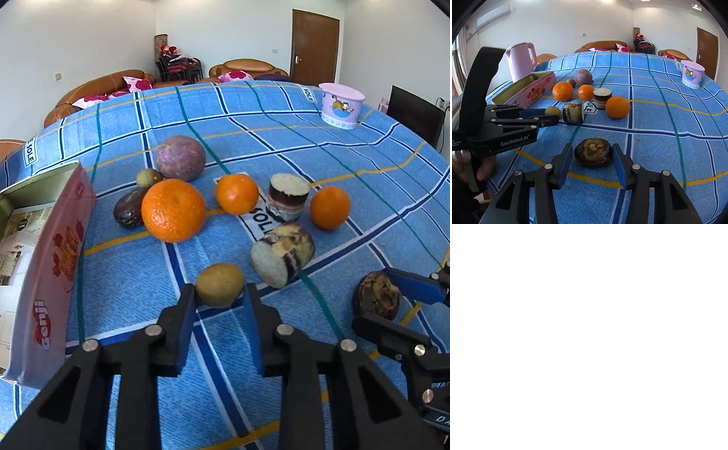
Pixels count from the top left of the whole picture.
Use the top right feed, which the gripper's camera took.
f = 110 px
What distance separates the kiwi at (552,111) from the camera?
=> ~7 in
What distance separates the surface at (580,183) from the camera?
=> ~4 in
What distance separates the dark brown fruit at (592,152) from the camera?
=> ~4 in
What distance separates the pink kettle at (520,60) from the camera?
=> ~15 in
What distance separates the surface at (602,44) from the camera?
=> ~91 in
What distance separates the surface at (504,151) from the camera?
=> ~3 in
